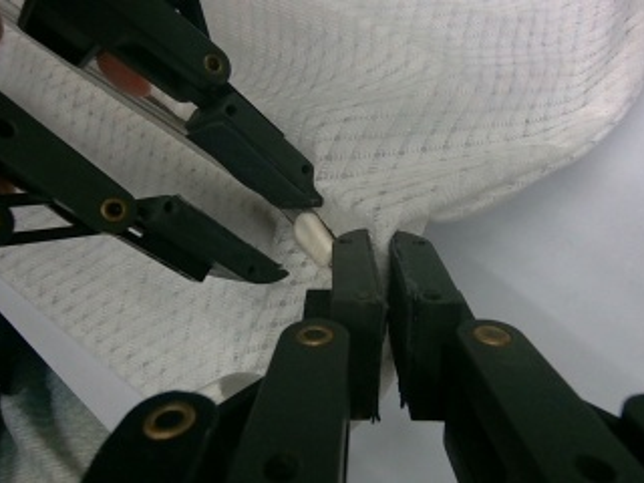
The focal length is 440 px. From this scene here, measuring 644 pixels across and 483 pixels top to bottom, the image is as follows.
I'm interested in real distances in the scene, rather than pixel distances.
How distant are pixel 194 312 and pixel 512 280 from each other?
4.15 inches

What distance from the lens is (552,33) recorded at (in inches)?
6.25

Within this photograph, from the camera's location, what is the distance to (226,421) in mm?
62

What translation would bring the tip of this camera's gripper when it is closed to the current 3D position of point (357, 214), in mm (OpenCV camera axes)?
(-5, -13, -7)

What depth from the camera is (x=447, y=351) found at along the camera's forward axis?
72 millimetres

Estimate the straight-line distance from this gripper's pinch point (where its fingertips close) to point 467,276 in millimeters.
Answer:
51

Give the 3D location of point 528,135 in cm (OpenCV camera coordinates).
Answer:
(6.6, -3.4, 13.6)

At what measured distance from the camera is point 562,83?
0.15 m

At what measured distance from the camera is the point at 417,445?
13.8 cm

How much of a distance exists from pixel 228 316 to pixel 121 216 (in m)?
0.05

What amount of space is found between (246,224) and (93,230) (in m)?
0.06

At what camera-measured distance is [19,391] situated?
231 millimetres

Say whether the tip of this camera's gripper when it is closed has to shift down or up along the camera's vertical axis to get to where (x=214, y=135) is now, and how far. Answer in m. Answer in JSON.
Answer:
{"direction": "up", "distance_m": 0.034}

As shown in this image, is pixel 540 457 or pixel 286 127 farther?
pixel 286 127

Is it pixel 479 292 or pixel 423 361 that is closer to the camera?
pixel 423 361

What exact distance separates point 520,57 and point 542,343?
10.1 cm

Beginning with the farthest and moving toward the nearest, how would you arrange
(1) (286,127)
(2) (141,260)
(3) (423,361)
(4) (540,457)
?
(2) (141,260)
(1) (286,127)
(3) (423,361)
(4) (540,457)

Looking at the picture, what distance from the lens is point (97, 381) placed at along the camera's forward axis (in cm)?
16.0

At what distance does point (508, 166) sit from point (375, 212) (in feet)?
0.15

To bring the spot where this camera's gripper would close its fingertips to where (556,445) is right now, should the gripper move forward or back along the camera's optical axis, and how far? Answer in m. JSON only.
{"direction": "back", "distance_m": 0.065}

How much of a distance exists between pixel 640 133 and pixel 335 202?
0.396 feet

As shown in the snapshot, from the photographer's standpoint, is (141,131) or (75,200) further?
(141,131)

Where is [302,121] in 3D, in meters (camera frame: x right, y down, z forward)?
(-0.005, -0.035, 0.127)

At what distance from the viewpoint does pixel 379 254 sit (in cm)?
10.1

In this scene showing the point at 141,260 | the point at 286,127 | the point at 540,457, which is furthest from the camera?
the point at 141,260

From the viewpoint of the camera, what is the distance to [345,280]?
0.08 meters

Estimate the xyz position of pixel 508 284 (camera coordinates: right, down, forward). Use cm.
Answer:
(6.3, 1.5, 14.5)
